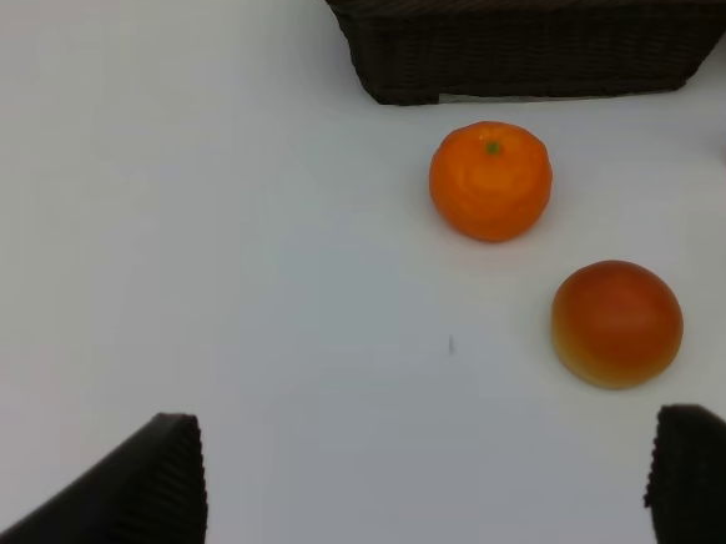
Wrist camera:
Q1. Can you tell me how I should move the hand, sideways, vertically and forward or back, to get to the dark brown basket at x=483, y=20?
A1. Estimate: 0.044 m to the right, 0.025 m up and 0.356 m forward.

